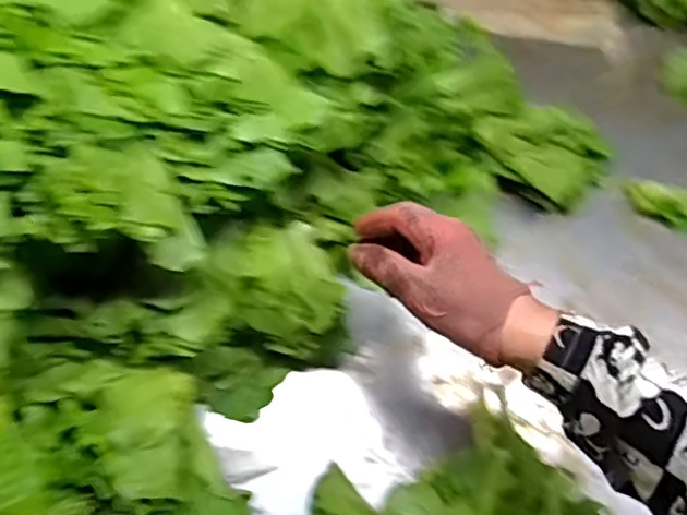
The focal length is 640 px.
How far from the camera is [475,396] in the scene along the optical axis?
1.909 feet

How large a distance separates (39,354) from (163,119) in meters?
0.21

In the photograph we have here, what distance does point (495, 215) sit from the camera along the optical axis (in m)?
0.65

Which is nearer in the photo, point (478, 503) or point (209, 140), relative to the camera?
point (209, 140)

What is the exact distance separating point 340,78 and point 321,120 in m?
0.06

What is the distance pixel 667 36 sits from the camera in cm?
76.4

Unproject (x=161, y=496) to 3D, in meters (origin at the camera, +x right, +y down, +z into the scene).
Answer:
(-0.128, 0.168, 0.434)

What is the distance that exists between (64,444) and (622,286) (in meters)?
0.52

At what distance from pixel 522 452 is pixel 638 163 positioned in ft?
1.21

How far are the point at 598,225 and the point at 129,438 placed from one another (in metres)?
0.48

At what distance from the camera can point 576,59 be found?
0.75 meters

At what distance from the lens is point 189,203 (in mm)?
456

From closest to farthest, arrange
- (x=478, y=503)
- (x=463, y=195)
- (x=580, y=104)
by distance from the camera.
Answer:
(x=478, y=503), (x=463, y=195), (x=580, y=104)

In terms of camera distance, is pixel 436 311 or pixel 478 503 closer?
pixel 436 311

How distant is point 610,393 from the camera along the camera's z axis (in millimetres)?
369

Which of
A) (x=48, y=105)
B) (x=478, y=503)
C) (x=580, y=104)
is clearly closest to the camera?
(x=48, y=105)

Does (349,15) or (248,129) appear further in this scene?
(349,15)

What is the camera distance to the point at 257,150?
45.6cm

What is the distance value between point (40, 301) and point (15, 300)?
0.07 meters

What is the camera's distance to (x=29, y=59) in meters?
0.39

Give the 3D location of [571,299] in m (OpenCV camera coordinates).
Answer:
(0.217, 0.041, 0.629)

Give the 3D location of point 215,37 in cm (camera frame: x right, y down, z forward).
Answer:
(-9.3, -15.8, 45.8)

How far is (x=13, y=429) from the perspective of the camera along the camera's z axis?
16.51 inches
